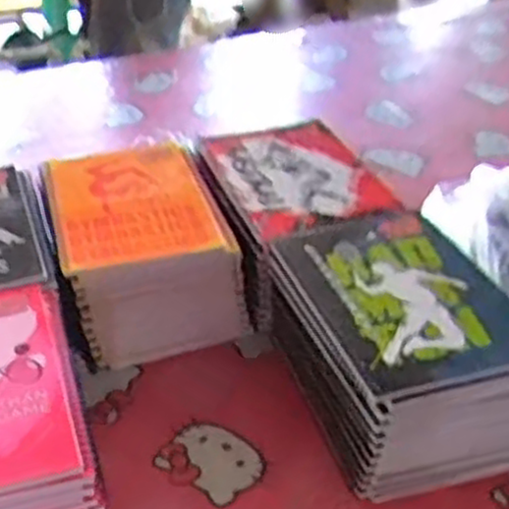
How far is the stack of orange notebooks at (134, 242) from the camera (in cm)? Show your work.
Opposite edges: (125, 149), (164, 359)
Actual span ~ 22.0 cm
Span in pixels = sqrt((164 - 125)**2 + (359 - 149)**2) = 214 px
Focal length ~ 770 px
Distance from the camera = focal length * actual span / span in pixels = 770 * 22.0 / 214 = 79.2 cm
